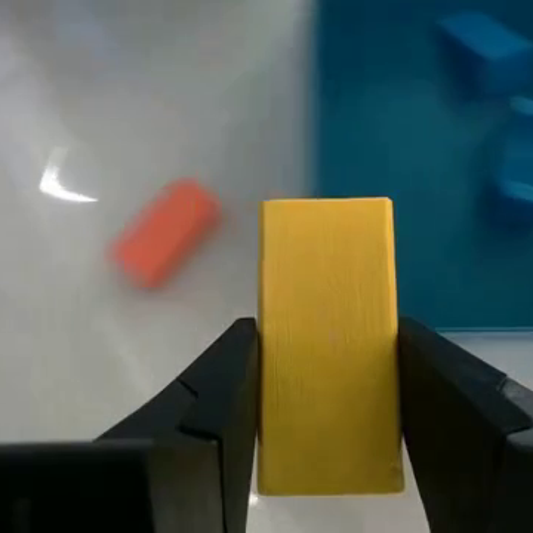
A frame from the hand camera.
Prompt: How wide does the hand have to open to take the yellow bar block at <330, 434>? Report lengths in millimeters. Return JSON.
Response: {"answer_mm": 26}

Prompt: What is the real-world size of the yellow bar block at <330, 434> at its longest? Report lengths in millimeters. Return JSON.
Response: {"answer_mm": 55}

Prompt: Seen from the camera, which is farther off, the yellow bar block at <330, 434> or the blue block at <492, 52>? Return JSON.
Response: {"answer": "blue block"}

